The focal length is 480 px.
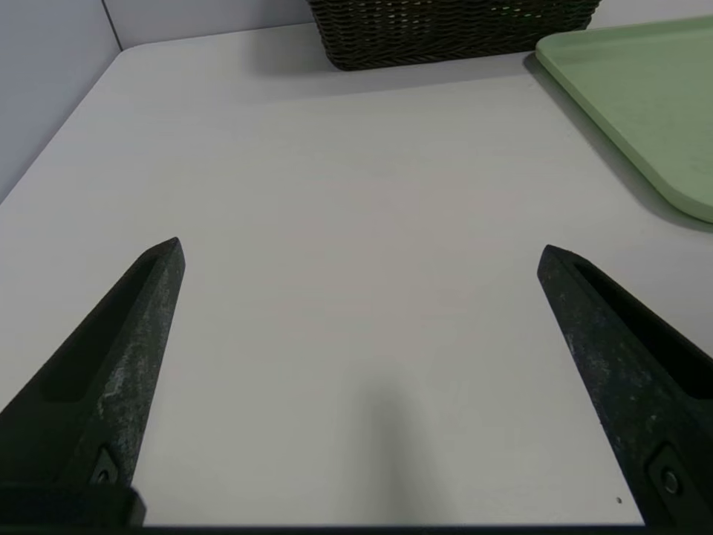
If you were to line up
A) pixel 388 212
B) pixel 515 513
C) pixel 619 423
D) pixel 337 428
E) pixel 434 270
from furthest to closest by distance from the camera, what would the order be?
pixel 388 212 → pixel 434 270 → pixel 337 428 → pixel 515 513 → pixel 619 423

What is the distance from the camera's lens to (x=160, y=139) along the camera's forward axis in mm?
372

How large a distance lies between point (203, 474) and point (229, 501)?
1.5 centimetres

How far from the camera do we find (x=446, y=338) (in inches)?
8.45

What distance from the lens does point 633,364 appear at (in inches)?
3.46

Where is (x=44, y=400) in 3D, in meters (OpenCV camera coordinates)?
(-0.048, 0.020, 0.070)

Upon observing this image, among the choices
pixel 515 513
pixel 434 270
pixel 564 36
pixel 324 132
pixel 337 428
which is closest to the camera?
pixel 515 513

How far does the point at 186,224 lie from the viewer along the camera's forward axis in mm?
287

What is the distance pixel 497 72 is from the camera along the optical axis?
41.4 centimetres

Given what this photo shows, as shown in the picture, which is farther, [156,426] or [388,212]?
[388,212]

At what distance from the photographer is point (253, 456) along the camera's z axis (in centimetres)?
17.9

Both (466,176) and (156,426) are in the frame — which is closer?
(156,426)

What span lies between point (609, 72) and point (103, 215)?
0.40 m

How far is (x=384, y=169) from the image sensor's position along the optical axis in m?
0.32

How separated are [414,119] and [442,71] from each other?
9.0 cm

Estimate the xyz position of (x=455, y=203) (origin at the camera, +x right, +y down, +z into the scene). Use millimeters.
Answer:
(57, -38, 286)

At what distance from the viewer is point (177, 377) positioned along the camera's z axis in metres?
0.21

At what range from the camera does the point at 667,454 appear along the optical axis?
79mm

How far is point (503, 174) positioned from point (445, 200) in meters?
0.05

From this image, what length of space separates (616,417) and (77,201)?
1.101ft

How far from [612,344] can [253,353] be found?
155 millimetres

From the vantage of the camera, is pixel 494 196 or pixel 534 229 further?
pixel 494 196

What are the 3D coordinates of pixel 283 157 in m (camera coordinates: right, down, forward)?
(-0.052, -0.078, 0.337)
